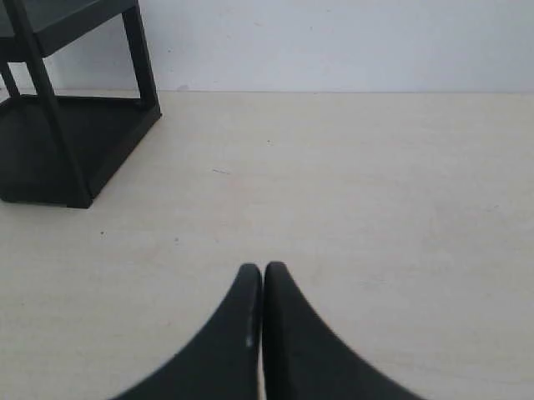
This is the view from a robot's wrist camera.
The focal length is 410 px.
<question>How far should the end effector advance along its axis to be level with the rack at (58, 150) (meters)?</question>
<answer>0.30 meters.</answer>
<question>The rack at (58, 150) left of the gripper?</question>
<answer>Yes.</answer>
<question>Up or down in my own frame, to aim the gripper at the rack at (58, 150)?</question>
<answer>Down.</answer>
